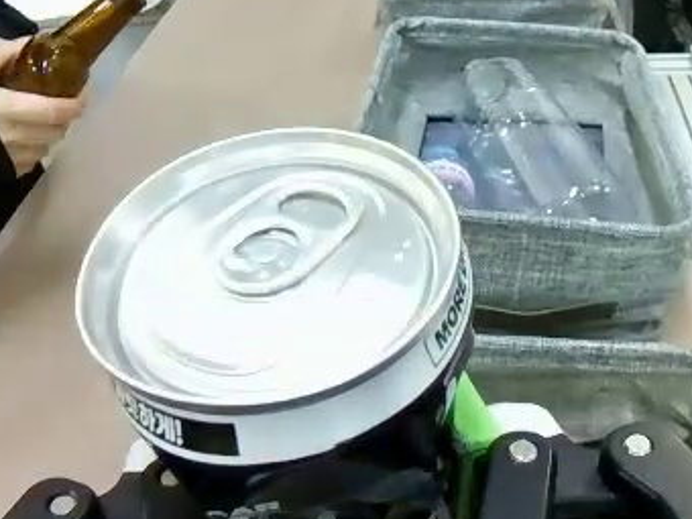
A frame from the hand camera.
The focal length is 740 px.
the crushed black can at (271,298) depth from viewpoint	10 cm
the surface at (80,204) observed depth	65 cm
the surface at (200,257) camera distance	11 cm
the surface at (151,320) range from camera	10 cm
camera-to-surface at (365,347) distance	10 cm
nearer item, the surface at (194,347) vs the surface at (454,137)	the surface at (194,347)
camera-to-surface at (599,165) distance	57 cm
distance between the surface at (200,257) and the surface at (454,137)	54 cm
